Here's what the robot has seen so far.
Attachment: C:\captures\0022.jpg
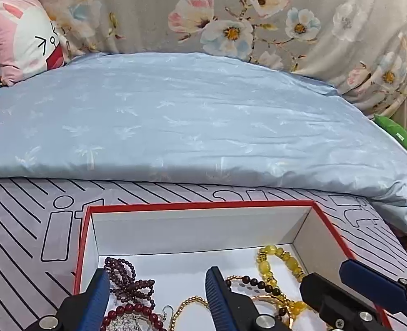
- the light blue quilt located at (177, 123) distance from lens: 44 cm.
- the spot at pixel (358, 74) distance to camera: 101 cm.
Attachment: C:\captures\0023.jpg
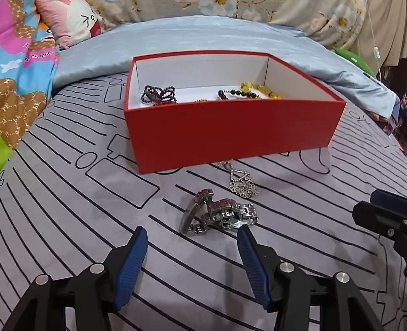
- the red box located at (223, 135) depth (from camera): 17 cm.
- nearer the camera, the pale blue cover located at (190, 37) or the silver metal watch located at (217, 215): The silver metal watch.
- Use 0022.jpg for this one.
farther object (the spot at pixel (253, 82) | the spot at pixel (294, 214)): The spot at pixel (253, 82).
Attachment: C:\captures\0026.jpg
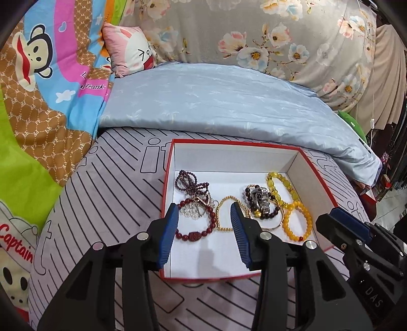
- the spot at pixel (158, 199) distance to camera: 22 cm.
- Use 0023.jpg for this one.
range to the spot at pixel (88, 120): 24 cm.
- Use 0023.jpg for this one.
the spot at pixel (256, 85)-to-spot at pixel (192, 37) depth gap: 21 cm.
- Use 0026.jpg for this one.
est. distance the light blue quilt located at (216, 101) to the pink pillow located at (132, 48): 62 cm.
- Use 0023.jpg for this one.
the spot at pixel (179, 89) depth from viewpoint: 31 cm.
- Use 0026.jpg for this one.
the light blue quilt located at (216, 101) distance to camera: 43 cm.
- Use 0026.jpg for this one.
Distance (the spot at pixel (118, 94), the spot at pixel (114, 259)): 52 cm.
